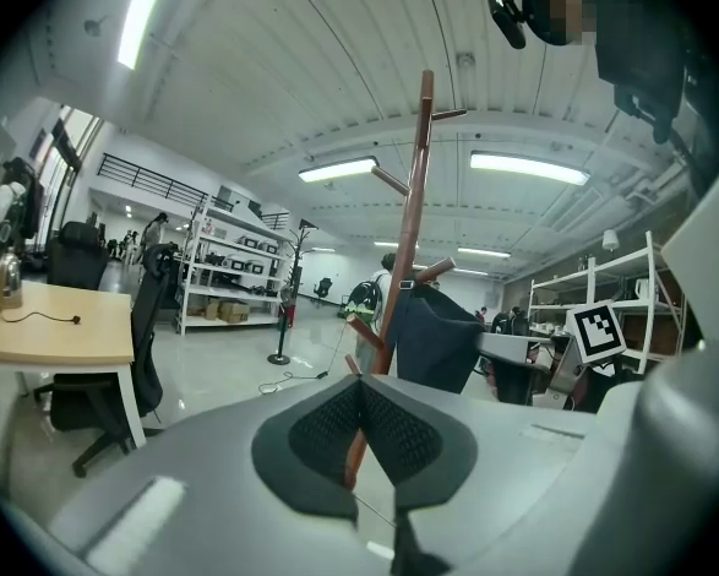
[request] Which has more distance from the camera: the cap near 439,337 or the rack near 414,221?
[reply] The rack, it's more distant.
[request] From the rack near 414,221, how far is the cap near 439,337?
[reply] approx 0.195 m
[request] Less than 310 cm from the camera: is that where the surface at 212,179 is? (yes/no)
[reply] no
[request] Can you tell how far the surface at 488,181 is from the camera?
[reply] The surface at 488,181 sits about 2.004 m away.
